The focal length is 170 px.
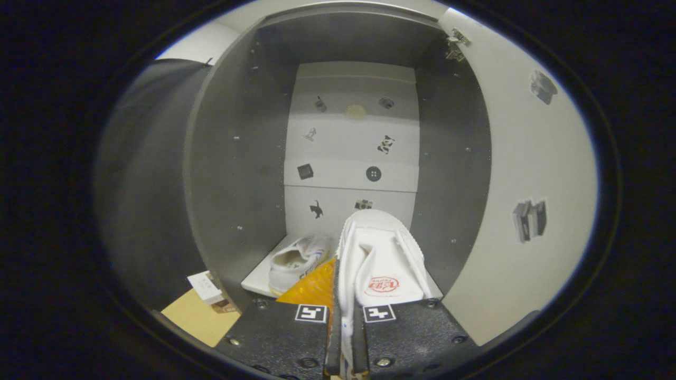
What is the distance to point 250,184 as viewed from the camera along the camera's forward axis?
10.65 inches

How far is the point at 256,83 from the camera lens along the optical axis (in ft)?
0.709

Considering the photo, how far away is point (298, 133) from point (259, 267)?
14.19 inches

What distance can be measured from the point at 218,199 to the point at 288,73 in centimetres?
38.4

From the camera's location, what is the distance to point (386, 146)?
38.2 centimetres

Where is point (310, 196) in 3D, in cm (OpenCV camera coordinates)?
(-8.0, 1.1, 41.3)

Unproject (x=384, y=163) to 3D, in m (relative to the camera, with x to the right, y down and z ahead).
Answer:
(0.099, -0.078, 0.389)

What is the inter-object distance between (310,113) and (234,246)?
376mm

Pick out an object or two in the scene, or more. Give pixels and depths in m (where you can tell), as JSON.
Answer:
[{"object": "open shoe cabinet", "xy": [232, 158], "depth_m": 0.216}, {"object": "white sneaker", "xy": [380, 258]}]

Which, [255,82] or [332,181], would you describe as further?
[332,181]

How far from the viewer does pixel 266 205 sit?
0.332 m

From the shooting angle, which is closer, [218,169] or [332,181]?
[218,169]

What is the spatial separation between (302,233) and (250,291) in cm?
23.0

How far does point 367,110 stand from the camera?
369mm

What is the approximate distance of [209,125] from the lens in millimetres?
152

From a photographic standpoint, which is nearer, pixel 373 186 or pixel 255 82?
pixel 255 82

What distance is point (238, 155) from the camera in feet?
0.751

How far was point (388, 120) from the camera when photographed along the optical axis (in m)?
0.370
